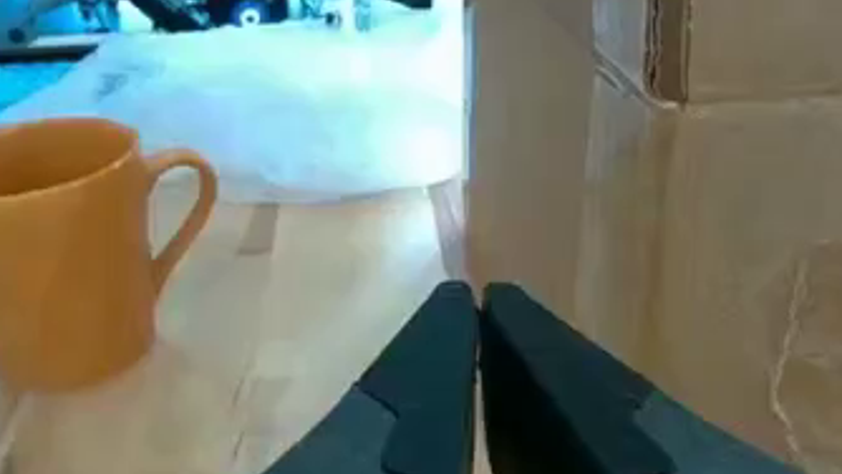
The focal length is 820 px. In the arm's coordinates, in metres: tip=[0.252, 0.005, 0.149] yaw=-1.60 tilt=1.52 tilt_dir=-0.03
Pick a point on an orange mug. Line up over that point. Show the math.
Orange mug: pixel (66, 248)
Where the gripper would land: below the picture
Gap right in the picture ≈ -0.150 m
Gap up in the picture ≈ 0.188 m
Picture right, in the arm's axes = (cos(yaw), sin(yaw)) = (cos(-1.60), sin(-1.60)) = (-0.029, -1.000)
Picture up, in the arm's axes = (-sin(yaw), cos(yaw)) = (1.000, -0.029)
Move = gap right · picture right + gap up · picture up = -0.150 · (-0.029, -1.000) + 0.188 · (1.000, -0.029) = (0.192, 0.145) m
Goal = tip + move = (0.252, 0.005) + (0.192, 0.145) = (0.444, 0.150) m
Length of the move = √(0.192² + 0.145²) = 0.241 m
Already lined up (within 0.02 m)? 0.241 ≥ 0.02, so no
